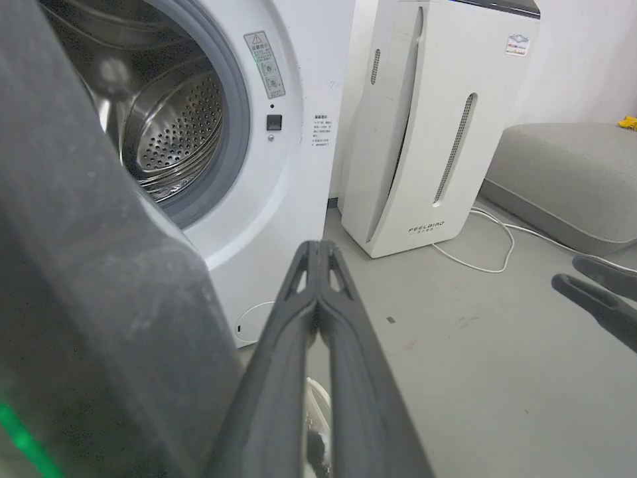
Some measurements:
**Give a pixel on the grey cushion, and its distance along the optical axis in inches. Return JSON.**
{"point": [599, 172], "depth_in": 35.8}

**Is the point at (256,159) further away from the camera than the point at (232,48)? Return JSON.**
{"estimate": true}

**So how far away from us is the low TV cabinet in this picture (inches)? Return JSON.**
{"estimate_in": null}

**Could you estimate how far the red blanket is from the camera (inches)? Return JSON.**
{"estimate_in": null}

